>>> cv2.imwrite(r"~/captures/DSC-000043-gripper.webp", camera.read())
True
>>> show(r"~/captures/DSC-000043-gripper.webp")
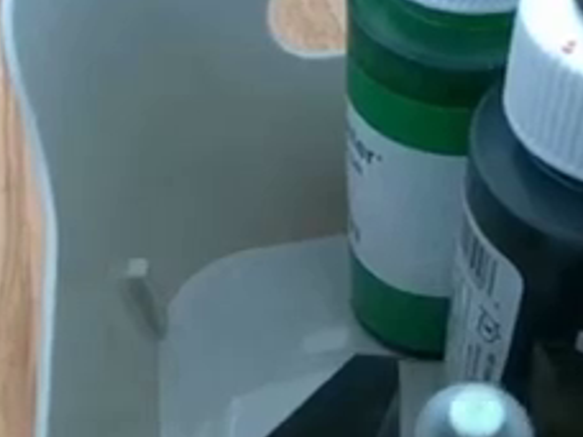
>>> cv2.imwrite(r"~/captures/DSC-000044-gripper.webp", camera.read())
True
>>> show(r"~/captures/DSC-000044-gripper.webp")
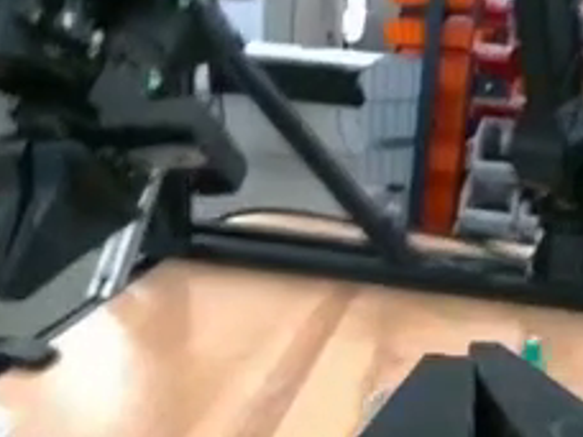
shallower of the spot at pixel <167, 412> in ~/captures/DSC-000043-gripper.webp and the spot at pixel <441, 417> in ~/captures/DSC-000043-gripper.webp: spot at pixel <441, 417> in ~/captures/DSC-000043-gripper.webp
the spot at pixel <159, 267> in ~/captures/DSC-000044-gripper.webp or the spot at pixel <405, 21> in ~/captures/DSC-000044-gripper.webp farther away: spot at pixel <405, 21> in ~/captures/DSC-000044-gripper.webp
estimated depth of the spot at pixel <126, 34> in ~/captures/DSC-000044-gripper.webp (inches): 17
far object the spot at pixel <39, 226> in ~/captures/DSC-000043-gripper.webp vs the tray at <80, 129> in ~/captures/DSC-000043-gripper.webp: spot at pixel <39, 226> in ~/captures/DSC-000043-gripper.webp
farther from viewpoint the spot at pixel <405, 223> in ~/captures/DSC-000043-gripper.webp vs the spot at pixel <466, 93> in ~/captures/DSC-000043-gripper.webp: spot at pixel <405, 223> in ~/captures/DSC-000043-gripper.webp
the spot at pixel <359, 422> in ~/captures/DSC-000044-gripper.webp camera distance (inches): 19
